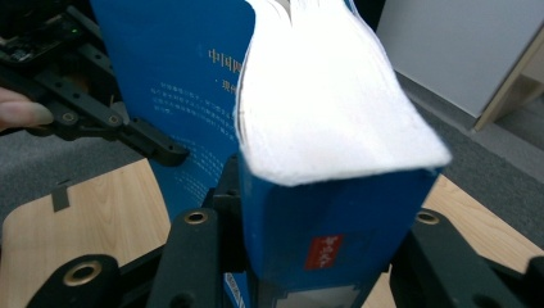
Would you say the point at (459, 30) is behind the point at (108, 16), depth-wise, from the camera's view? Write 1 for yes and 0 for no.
1

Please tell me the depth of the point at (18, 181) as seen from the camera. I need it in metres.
1.20

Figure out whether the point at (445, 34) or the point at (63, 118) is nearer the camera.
point at (63, 118)

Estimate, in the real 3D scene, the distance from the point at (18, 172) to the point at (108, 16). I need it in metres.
1.52

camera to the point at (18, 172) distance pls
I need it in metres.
1.24

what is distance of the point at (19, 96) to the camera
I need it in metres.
0.14

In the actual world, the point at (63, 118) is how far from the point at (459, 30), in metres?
1.55

